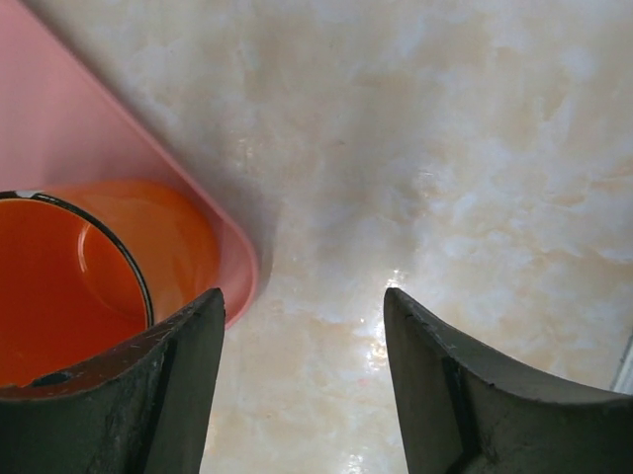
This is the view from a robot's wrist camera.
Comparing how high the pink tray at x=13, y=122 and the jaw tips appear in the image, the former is higher.
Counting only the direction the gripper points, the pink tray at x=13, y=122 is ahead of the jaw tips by 11.5 centimeters.
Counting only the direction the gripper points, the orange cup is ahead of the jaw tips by 5.0 centimeters.
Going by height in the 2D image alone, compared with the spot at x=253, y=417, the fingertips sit higher.
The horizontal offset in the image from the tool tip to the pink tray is 15.8 centimeters left.
